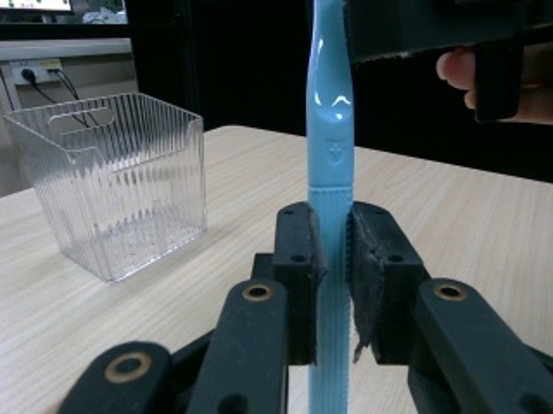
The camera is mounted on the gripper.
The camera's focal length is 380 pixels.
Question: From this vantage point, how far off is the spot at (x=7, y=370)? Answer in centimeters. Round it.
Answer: 22 cm, roughly.

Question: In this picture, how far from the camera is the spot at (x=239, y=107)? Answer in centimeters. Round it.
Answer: Close to 124 cm.

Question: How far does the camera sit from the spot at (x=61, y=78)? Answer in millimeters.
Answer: The camera is 1408 mm from the spot at (x=61, y=78).

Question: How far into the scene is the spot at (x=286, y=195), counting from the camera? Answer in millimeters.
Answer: It's 415 mm away.

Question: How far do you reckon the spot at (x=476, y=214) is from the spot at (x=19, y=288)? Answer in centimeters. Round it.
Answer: Looks like 41 cm.

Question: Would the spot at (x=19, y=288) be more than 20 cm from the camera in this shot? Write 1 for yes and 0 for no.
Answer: 1

